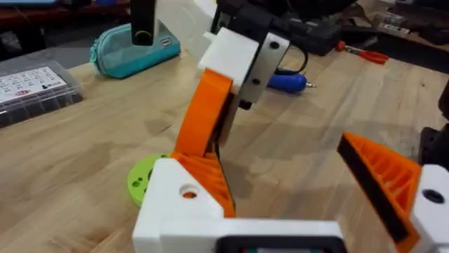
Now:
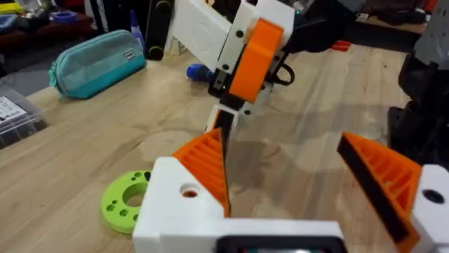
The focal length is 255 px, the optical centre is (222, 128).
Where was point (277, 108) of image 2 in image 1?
[305, 112]
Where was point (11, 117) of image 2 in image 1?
[52, 86]
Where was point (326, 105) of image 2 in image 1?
[356, 116]
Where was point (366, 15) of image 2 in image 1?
[407, 31]
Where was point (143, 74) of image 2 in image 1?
[177, 62]
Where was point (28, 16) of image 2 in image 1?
out of view
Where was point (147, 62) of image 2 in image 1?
[181, 51]
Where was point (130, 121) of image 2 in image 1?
[161, 106]
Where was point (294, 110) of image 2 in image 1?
[322, 116]
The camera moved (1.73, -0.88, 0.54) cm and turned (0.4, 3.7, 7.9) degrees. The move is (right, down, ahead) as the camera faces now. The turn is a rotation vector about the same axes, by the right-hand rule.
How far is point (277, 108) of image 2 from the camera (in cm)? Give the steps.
Same point in image 1: (305, 112)
Lens distortion: small
With the camera's turn undone = (305, 112) rotated by (-0.4, -3.7, -7.9) degrees = (284, 104)
Parallax in x = 284 - 277 = 7 px, too small to triangulate
Depth ≈ 53.8 cm
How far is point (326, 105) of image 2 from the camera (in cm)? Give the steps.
Same point in image 1: (356, 116)
Lens distortion: small
With the camera's turn undone = (356, 116) rotated by (-0.4, -3.7, -7.9) degrees = (333, 101)
Parallax in x = 333 - 326 = 7 px, too small to triangulate
Depth ≈ 55.1 cm
